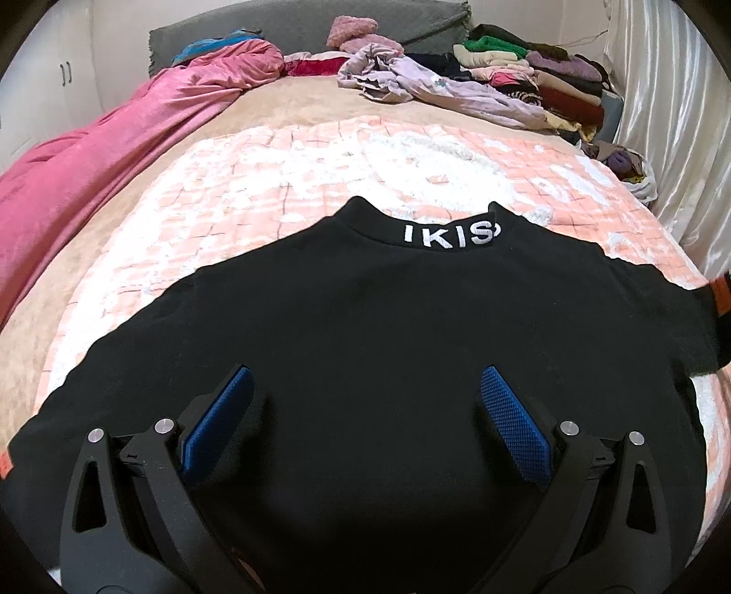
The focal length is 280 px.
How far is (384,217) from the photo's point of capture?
0.673 ft

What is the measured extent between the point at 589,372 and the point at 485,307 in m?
0.09

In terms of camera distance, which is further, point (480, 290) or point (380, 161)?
point (380, 161)

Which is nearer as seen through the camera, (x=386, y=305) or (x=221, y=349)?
(x=221, y=349)

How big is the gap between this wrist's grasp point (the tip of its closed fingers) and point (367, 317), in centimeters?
3.1

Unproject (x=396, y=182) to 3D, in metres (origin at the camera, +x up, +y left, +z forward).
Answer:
(0.117, -0.034, 0.287)

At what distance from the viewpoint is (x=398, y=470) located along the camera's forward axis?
4.01 inches

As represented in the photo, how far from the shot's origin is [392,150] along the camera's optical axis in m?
0.35

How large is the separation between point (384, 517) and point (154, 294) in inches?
8.42

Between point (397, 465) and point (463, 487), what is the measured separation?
32mm

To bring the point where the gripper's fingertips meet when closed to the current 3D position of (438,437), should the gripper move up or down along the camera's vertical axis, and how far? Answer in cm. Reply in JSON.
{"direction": "down", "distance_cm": 3.2}

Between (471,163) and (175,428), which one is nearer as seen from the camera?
(175,428)

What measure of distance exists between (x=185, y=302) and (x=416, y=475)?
16.4cm

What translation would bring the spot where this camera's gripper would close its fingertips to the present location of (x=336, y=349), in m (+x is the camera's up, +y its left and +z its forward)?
(0.006, 0.014, 0.008)

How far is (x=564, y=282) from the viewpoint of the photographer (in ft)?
0.60

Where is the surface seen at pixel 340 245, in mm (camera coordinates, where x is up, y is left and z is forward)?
(30, 16, 184)

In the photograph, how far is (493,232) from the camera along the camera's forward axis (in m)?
0.21

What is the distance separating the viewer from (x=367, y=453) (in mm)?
107

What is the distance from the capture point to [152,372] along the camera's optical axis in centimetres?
12.1

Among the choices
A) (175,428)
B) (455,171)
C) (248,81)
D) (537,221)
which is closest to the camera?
(175,428)

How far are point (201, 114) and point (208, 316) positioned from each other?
709mm

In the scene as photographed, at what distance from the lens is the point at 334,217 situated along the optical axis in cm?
19.6

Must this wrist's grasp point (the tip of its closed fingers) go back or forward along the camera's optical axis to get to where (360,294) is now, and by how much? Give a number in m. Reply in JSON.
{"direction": "forward", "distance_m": 0.031}

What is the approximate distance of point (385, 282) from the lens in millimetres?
169

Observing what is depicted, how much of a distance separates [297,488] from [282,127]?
54.4 centimetres

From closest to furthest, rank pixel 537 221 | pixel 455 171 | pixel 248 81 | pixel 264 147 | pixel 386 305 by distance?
pixel 386 305 < pixel 537 221 < pixel 455 171 < pixel 264 147 < pixel 248 81

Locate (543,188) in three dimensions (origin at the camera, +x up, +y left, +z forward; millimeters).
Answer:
(145, -254, 321)
